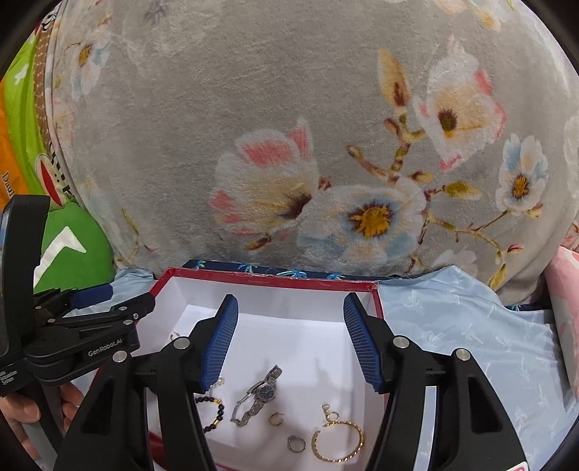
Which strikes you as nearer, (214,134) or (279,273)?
(214,134)

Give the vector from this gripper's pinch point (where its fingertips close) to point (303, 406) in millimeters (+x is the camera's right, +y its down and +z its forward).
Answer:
(15, 165, 95)

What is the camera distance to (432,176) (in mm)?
271

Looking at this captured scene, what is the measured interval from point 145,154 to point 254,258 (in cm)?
27.8

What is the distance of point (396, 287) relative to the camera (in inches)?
14.39

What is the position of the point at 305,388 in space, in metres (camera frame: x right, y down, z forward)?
(0.019, 0.187, 0.245)

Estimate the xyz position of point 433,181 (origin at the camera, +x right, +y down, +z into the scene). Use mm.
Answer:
(211, -91, 276)

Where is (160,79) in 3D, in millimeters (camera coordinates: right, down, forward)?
(-187, -235, 217)

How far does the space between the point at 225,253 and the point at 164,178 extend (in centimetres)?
18.3

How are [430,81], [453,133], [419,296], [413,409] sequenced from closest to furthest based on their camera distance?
1. [413,409]
2. [430,81]
3. [453,133]
4. [419,296]

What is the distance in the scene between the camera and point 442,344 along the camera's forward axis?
10.71 inches

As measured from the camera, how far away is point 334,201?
325 millimetres

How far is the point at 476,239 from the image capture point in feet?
1.032

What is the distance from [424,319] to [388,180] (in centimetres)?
23.1

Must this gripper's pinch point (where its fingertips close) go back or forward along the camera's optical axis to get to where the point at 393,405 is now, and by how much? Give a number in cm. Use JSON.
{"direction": "back", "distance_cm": 8.2}

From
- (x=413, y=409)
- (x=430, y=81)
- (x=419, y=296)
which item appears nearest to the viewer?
(x=413, y=409)

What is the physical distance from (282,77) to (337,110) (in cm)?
7.9

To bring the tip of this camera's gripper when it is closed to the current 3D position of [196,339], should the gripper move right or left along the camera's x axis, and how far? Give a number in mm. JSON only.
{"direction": "left", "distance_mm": 39}

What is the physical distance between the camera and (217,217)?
0.365 metres

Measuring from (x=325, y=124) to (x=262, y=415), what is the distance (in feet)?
1.217

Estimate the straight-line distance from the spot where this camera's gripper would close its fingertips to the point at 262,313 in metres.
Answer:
0.237

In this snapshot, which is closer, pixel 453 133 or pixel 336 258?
pixel 453 133

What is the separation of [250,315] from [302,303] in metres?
0.097

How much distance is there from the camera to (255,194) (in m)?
0.329

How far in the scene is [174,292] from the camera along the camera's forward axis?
0.345 metres

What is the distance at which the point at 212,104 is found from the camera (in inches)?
9.54
